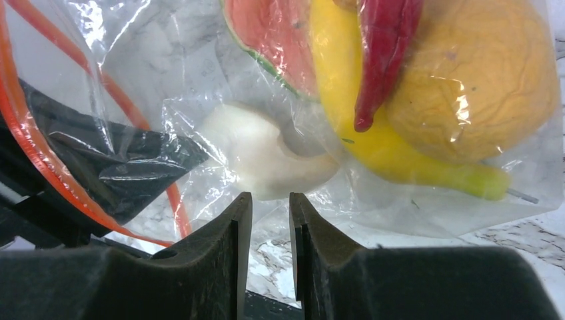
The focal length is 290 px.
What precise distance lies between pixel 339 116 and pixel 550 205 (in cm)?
11.3

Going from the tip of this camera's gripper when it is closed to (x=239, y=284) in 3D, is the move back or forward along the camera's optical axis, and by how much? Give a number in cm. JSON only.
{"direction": "back", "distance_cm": 4.9}

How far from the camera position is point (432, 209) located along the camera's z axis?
0.552ft

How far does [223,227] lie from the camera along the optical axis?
0.095 m

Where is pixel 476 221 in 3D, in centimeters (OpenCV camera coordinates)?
(10.7, 3.3, 15.9)

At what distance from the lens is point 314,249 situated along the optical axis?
0.076m

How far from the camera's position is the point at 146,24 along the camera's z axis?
0.241 metres

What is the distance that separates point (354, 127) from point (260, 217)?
0.156 meters

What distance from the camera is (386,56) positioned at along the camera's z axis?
0.099 m

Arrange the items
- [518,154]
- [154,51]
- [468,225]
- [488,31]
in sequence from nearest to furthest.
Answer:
[488,31], [518,154], [468,225], [154,51]

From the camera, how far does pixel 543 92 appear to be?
0.093 meters

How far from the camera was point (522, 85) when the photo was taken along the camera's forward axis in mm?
91

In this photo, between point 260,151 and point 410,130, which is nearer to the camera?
point 410,130

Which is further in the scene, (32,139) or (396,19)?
(32,139)

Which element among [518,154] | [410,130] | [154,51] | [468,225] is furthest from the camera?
[154,51]

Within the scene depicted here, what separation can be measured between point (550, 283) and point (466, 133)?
119 mm

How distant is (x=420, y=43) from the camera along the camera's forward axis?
9.9 cm

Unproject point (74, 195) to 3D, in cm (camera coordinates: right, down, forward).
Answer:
(-11.6, 1.9, 15.8)

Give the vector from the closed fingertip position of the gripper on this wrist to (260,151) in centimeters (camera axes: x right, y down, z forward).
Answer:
(-0.8, -2.5, 3.4)

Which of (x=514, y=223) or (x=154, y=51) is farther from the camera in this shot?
(x=154, y=51)

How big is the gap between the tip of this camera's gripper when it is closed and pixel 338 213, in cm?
7.3

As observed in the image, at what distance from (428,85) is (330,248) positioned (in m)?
0.068

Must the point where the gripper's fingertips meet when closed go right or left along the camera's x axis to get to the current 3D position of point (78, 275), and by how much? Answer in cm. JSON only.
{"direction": "left", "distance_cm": 1.6}

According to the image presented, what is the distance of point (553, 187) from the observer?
0.446 ft

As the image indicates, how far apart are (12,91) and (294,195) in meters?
0.153

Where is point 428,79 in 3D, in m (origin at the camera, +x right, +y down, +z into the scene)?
(0.051, -0.029, 0.101)

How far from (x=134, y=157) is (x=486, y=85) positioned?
19.3 cm
